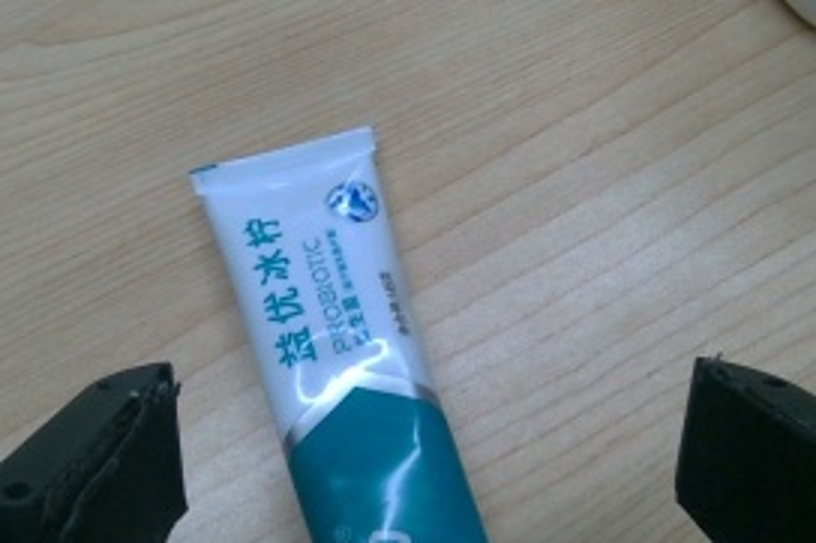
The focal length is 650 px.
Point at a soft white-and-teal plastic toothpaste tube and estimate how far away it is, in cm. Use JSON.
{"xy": [295, 202], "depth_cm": 15.5}
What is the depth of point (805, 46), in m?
0.17
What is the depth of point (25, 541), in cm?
6.2
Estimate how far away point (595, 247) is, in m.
0.16
